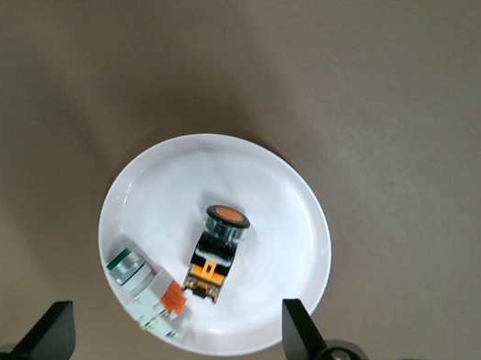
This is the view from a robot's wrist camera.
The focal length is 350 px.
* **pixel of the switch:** (217, 252)
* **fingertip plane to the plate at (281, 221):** 11 cm
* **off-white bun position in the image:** not in the image
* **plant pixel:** not in this picture
